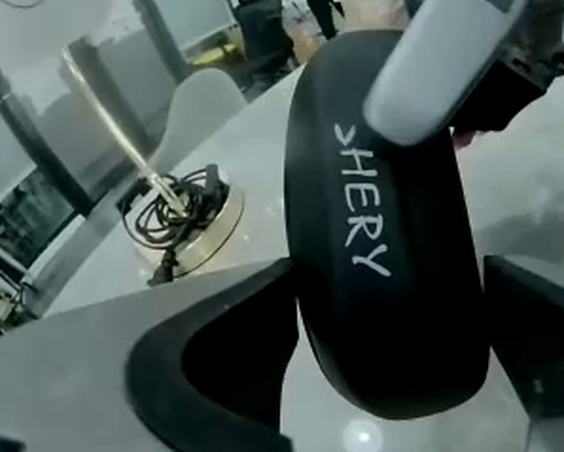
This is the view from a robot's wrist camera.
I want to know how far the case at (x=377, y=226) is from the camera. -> around 8.4 centimetres
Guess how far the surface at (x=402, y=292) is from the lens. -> around 10.2 centimetres
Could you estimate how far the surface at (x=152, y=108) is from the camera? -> around 279.3 centimetres
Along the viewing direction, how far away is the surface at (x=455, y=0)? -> around 5.4 centimetres
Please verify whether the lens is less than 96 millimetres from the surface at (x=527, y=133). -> no
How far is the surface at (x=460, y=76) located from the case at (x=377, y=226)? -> around 5.3 centimetres
